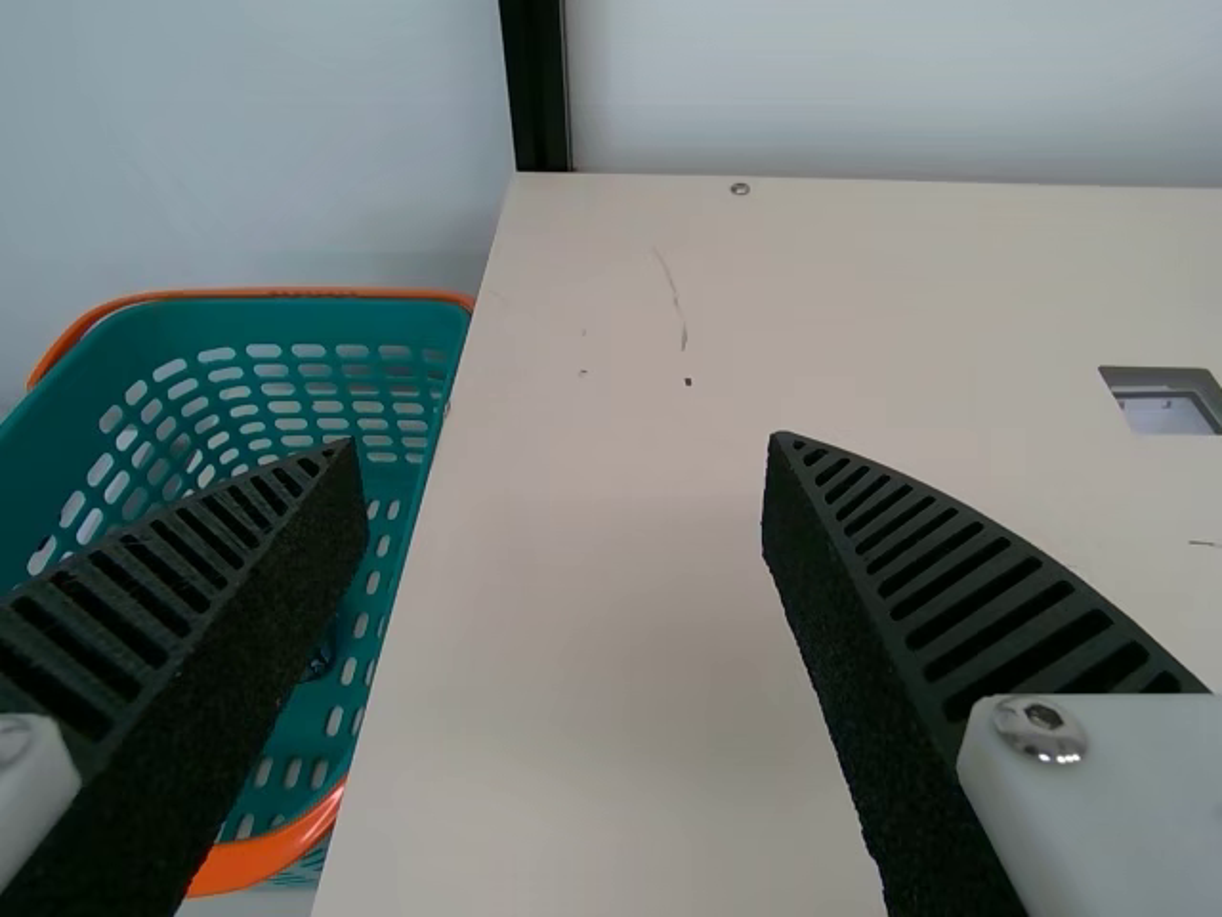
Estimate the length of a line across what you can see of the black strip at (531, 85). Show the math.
Real size ≈ 4.0 cm
Opposite edges: (508, 87), (566, 84)
Apparent size = sqrt((566 - 508)^2 + (87 - 84)^2) = 58 px
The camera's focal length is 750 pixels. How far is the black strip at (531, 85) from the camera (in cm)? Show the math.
Distance from the camera = focal length * real size / apparent size = 750 * 4.0 / 58 = 51.7 cm
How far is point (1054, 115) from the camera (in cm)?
55.3
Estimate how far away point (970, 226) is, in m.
0.51
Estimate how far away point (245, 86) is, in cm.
57.5
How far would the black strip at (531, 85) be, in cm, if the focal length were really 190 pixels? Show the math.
Distance from the camera = focal length * real size / apparent size = 190 * 4.0 / 58 = 13.1 cm
